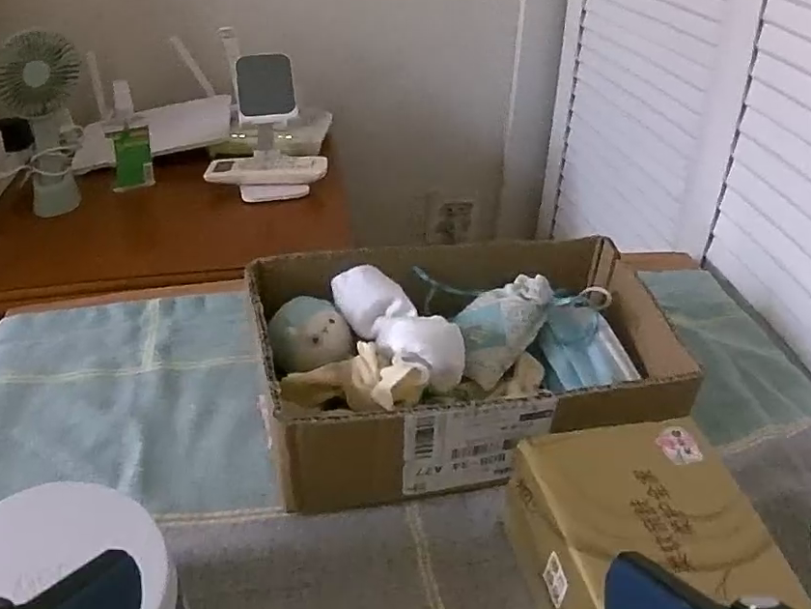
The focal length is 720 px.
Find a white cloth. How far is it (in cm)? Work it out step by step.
Location: (362, 294)
Edges: (343, 316), (395, 281)
Size in pixels = sqrt((395 - 343)**2 + (316 - 281)**2) = 63 px
True size ~ 3.4 cm
Depth = focal length * true size / size in pixels = 720 * 3.4 / 63 = 38.9 cm
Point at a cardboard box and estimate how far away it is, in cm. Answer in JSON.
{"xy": [652, 490], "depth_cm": 29.3}
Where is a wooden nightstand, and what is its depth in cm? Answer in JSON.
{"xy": [185, 228], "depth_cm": 71.1}
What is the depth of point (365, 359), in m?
0.365
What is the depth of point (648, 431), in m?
0.322
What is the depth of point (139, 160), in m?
0.761
